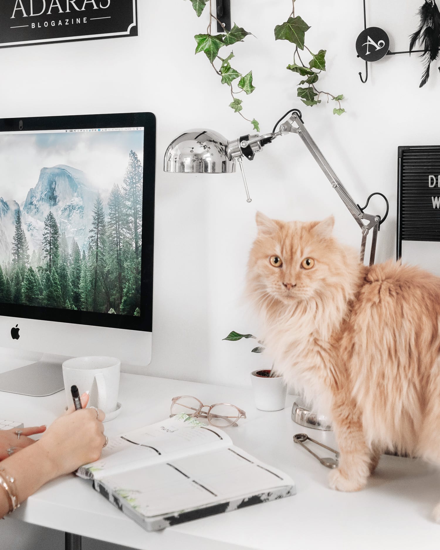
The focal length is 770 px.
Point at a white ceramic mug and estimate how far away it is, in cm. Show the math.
Pixel: (93, 380)
Endpoints: (63, 362), (117, 394)
Apparent size = √((117 − 63)² + (394 − 362)²) = 63 px
Actual size ≈ 10.4 cm
Distance = focal length × actual size ÷ apparent size = 770 × 10.4 ÷ 63 = 127.1 cm
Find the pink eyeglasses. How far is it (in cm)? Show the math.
Pixel: (212, 413)
Endpoints: (171, 404), (245, 417)
Apparent size = √((245 − 171)² + (417 − 404)²) = 75 px
Actual size ≈ 13.1 cm
Distance = focal length × actual size ÷ apparent size = 770 × 13.1 ÷ 75 = 134.5 cm
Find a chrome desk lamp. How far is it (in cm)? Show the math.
Pixel: (247, 146)
Endpoints: (212, 131), (329, 428)
Apparent size = √((329 − 212)² + (428 − 131)²) = 319 px
Actual size ≈ 52.5 cm
Distance = focal length × actual size ÷ apparent size = 770 × 52.5 ÷ 319 = 126.7 cm
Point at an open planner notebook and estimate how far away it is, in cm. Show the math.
Pixel: (182, 473)
Endpoints: (78, 470), (292, 482)
Apparent size = √((292 − 78)² + (482 − 470)²) = 214 px
Actual size ≈ 29.7 cm
Distance = focal length × actual size ÷ apparent size = 770 × 29.7 ÷ 214 = 106.9 cm
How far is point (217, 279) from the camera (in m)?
1.493
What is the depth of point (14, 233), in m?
1.465
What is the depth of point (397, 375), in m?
1.040
